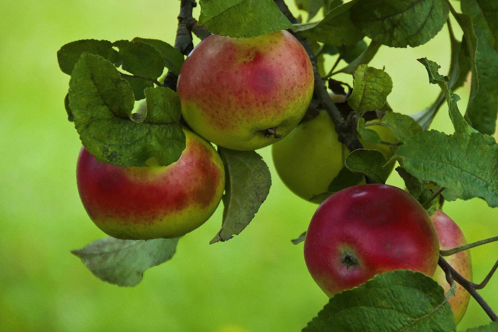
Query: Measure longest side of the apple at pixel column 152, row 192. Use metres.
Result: 0.071
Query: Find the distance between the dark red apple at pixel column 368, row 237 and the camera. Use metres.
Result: 0.440
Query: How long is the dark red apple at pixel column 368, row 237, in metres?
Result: 0.062
